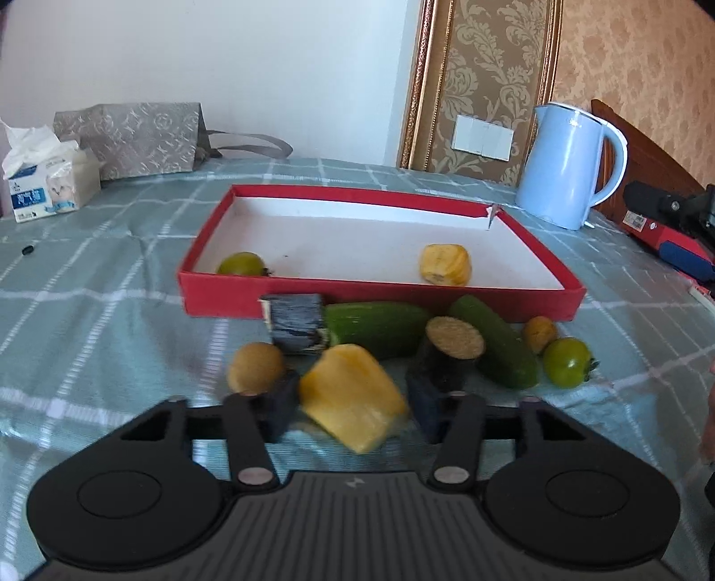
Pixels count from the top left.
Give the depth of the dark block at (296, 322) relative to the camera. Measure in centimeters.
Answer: roughly 17.2 centimeters
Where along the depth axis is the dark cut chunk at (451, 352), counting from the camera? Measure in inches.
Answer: roughly 6.3 inches
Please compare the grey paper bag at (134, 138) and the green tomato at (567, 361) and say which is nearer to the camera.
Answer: the green tomato
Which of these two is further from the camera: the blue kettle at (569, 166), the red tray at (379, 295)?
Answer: the blue kettle
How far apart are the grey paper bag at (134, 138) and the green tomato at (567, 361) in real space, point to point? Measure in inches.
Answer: roughly 24.1 inches
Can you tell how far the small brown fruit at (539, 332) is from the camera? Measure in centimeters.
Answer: roughly 20.8 centimeters
